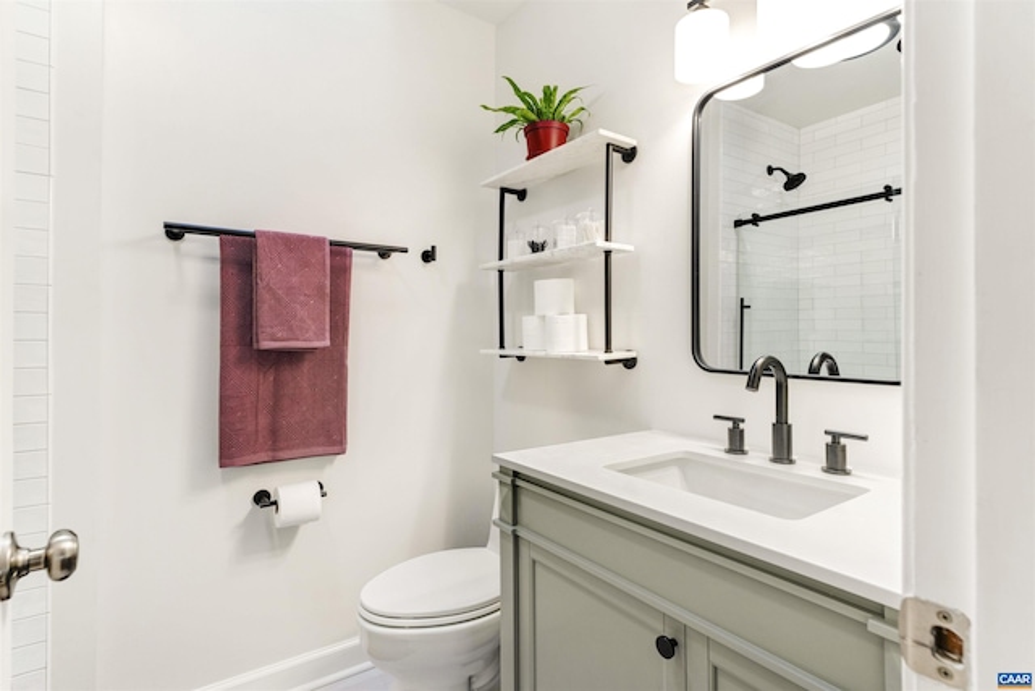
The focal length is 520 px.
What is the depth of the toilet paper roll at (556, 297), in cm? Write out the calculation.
Endpoints: (533, 297), (574, 297)
True size: about 13.2 cm
Size in pixels = 574 - 533 = 41 px
Depth = focal length * true size / size in pixels = 520 * 13.2 / 41 = 167.4 cm
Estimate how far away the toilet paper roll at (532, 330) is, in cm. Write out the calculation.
Endpoints: (533, 315), (533, 350)
True size: about 11.7 cm
Size in pixels = 350 - 315 = 35 px
Depth = focal length * true size / size in pixels = 520 * 11.7 / 35 = 173.8 cm
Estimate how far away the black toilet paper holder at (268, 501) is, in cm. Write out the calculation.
Endpoints: (252, 500), (326, 490)
True size: about 24.2 cm
Size in pixels = sqrt((326 - 252)^2 + (500 - 490)^2) = 75 px
Depth = focal length * true size / size in pixels = 520 * 24.2 / 75 = 167.8 cm
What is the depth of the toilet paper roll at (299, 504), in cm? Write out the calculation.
Endpoints: (275, 497), (324, 497)
True size: about 15.9 cm
Size in pixels = 324 - 275 = 49 px
Depth = focal length * true size / size in pixels = 520 * 15.9 / 49 = 168.7 cm
